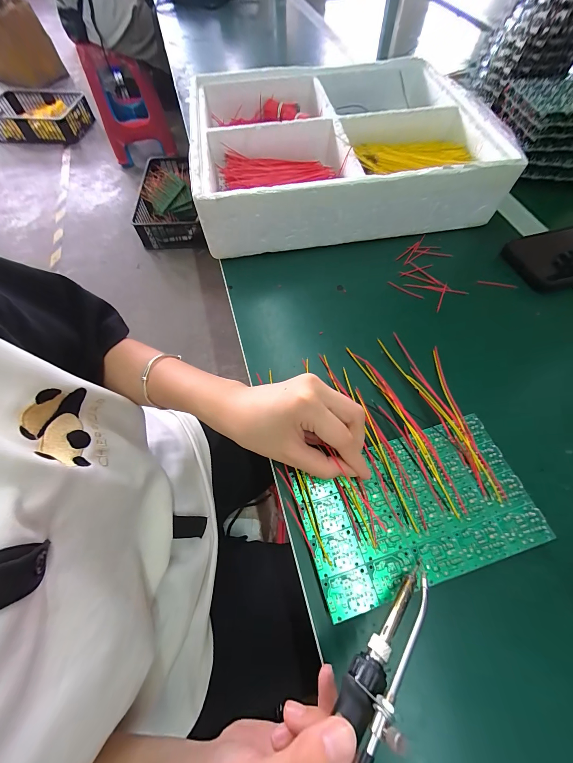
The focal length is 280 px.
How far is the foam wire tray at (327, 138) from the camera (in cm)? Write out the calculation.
Edge pixels: (192, 190), (523, 150)
Real size ≈ 47.9 cm
Size in pixels = √((523 − 192)² + (190 − 150)²) = 333 px
Depth = focal length × real size / size in pixels = 280 × 47.9 / 333 = 40.3 cm
